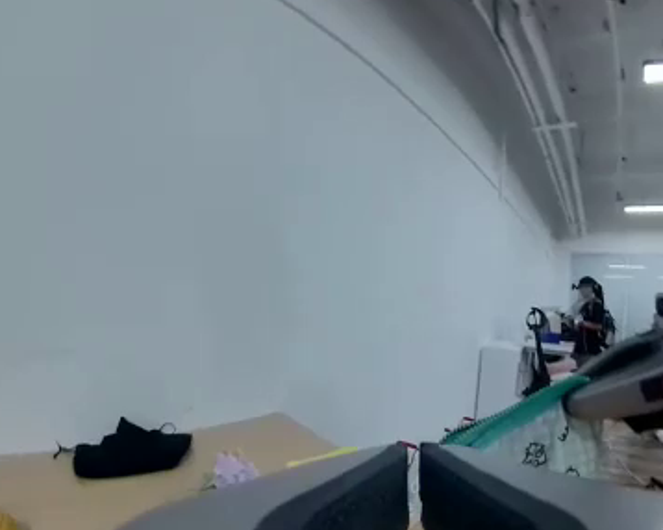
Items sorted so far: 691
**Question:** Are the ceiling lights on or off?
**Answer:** On

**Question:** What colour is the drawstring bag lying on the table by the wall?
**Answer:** Black

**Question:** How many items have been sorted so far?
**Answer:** 691 items

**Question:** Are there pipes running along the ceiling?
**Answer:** Yes, there are

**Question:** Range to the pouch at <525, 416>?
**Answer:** about 16 cm

